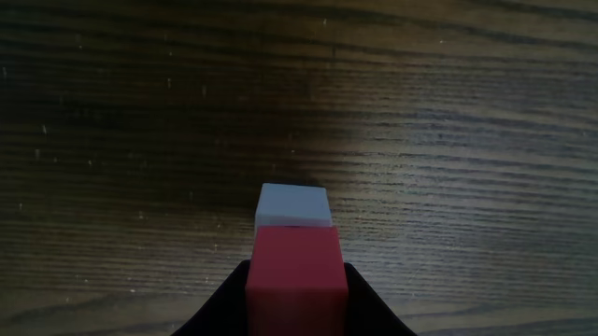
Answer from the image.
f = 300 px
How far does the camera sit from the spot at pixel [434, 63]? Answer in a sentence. Its depth is about 10.9 centimeters.
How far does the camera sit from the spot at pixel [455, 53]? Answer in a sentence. Its depth is about 10.8 centimeters.
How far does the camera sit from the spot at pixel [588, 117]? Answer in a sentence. Its depth is about 11.5 centimeters.
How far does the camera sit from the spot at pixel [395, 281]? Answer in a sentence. Its depth is about 14.1 centimeters.
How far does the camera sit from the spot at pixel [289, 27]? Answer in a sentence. Its depth is about 10.5 centimeters.
